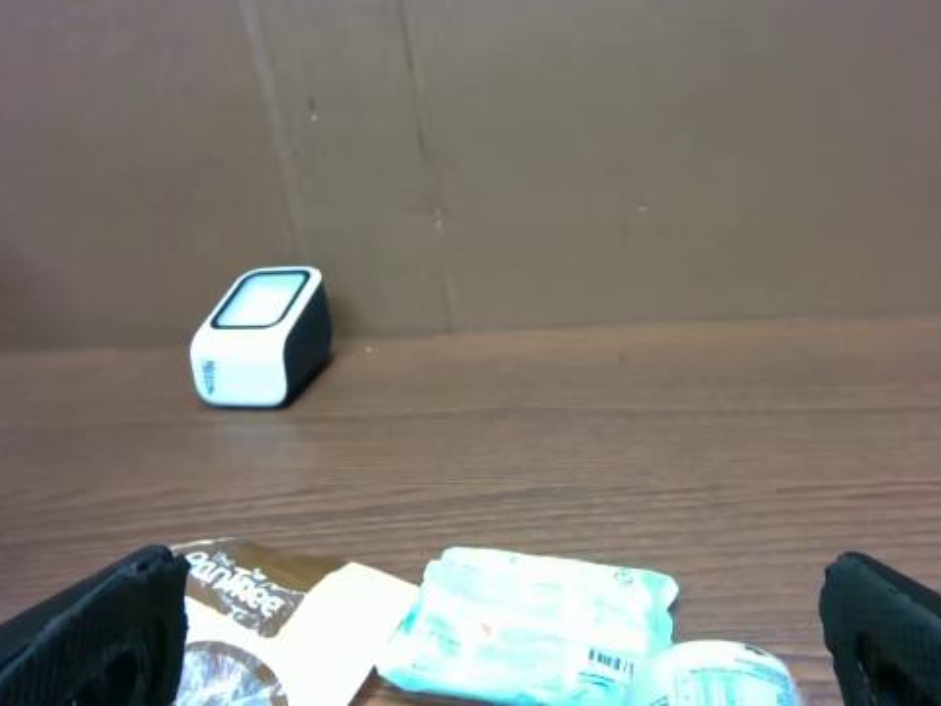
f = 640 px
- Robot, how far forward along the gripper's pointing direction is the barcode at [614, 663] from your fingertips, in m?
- 0.113 m
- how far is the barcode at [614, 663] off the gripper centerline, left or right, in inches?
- 1.5 in to the right
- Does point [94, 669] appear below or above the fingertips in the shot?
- below
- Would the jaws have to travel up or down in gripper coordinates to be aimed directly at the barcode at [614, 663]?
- down
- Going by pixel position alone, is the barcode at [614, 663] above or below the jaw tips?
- below
